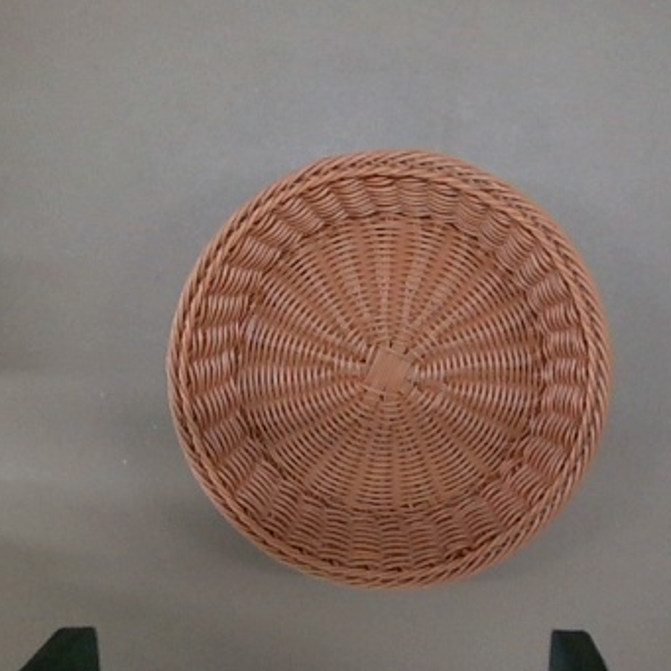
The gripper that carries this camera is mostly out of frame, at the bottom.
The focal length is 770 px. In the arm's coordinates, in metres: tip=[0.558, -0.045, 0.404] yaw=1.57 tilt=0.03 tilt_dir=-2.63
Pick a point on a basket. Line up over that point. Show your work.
Basket: at (390, 366)
Spot straight below the gripper: (376, 395)
Gap right in the picture ≈ 0.011 m
Gap up in the picture ≈ 0.020 m
Picture right, in the arm's axes = (cos(yaw), sin(yaw)) = (cos(1.57), sin(1.57)) = (0.001, 1.000)
Picture up, in the arm's axes = (-sin(yaw), cos(yaw)) = (-1.000, 0.001)
Move = gap right × picture right + gap up × picture up = 0.011 × (0.001, 1.000) + 0.020 × (-1.000, 0.001) = (-0.020, 0.011) m
New position = tip + move = (0.558, -0.045) + (-0.020, 0.011) = (0.538, -0.034) m
Distance to move = √((-0.020)² + 0.011²) = 0.023 m
Lined up to begin with (within 0.02 m)? 0.023 ≥ 0.02, so no
